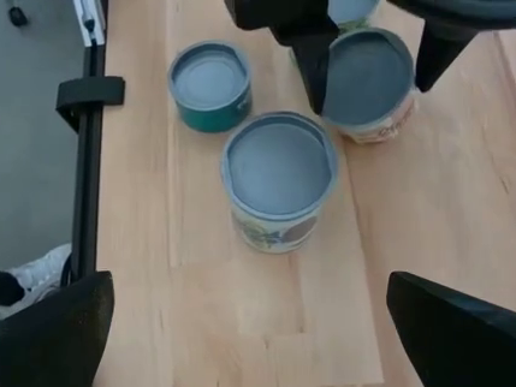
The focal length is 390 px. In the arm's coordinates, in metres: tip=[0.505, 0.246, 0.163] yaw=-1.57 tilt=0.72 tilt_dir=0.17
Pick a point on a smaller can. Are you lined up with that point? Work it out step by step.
Smaller can: pixel (211, 76)
Where the gripper would land if it went straight down: (273, 331)
Error right in the image ≈ -0.039 m
Error up in the image ≈ 0.188 m
Image right, in the arm's axes = (cos(yaw), sin(yaw)) = (cos(-1.57), sin(-1.57)) = (0.001, -1.000)
Image up, in the arm's axes = (-sin(yaw), cos(yaw)) = (1.000, 0.001)
Move = error right * image right + error up * image up = -0.039 * (0.001, -1.000) + 0.188 * (1.000, 0.001) = (0.188, 0.039) m
Goal = tip + move = (0.505, 0.246) + (0.188, 0.039) = (0.693, 0.285) m
Distance to move = sqrt(0.188^2 + 0.039^2) = 0.192 m
Lined up (within 0.02 m)? 0.192 >= 0.02, so no
